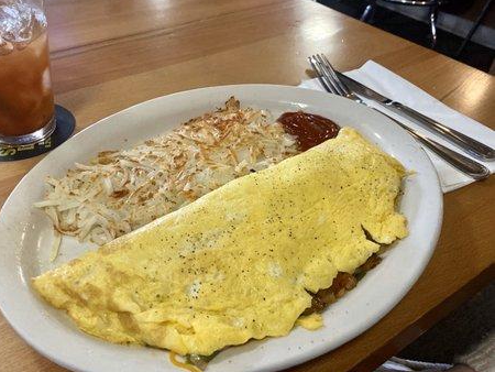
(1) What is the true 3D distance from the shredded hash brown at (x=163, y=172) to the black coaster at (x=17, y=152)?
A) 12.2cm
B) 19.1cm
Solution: A
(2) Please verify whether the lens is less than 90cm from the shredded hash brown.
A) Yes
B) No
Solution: A
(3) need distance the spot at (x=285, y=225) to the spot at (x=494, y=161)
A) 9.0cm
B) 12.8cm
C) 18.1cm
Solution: C
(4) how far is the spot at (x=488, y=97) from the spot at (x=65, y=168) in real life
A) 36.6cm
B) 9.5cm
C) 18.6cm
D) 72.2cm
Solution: A
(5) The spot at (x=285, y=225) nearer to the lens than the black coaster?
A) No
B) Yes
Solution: B
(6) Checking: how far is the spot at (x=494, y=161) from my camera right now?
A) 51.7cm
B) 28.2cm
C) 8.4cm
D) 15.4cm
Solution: A
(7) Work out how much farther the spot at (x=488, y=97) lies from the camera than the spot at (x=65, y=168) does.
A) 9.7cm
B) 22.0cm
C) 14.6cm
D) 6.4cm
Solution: A
